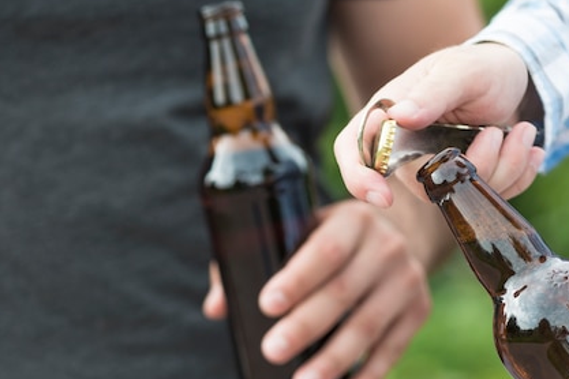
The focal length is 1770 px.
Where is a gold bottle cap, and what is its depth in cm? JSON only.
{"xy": [384, 146], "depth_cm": 77.5}
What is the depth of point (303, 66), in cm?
124.7
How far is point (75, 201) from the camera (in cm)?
115.7
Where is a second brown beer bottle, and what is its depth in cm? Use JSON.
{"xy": [253, 210], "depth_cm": 110.0}
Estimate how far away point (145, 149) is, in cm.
117.7
